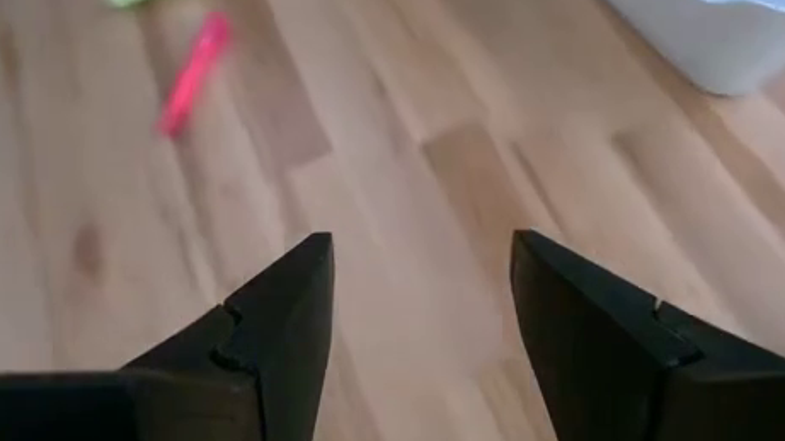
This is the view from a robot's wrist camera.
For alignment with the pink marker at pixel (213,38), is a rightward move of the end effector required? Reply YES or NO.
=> NO
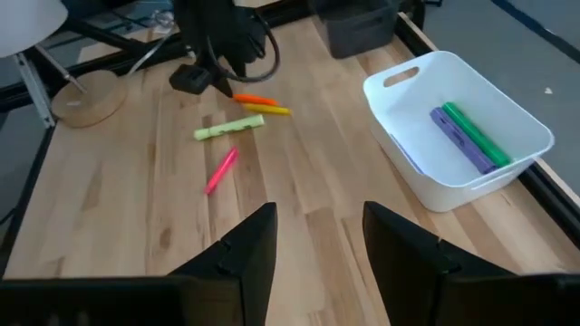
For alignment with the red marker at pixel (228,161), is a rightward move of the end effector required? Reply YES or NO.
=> NO
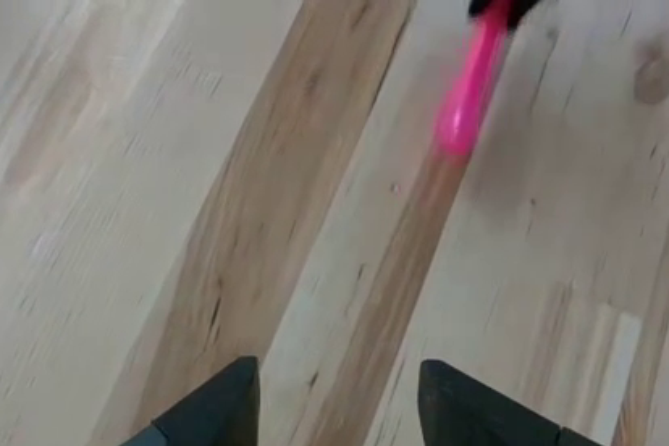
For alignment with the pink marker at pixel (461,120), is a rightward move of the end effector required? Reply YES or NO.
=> YES
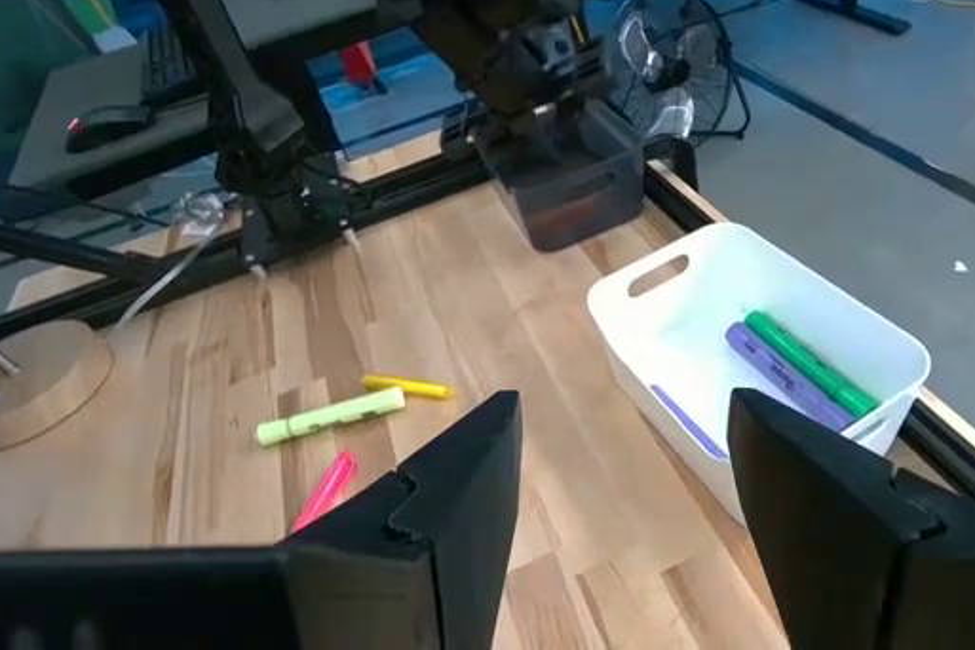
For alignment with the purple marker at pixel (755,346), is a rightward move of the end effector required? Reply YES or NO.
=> YES
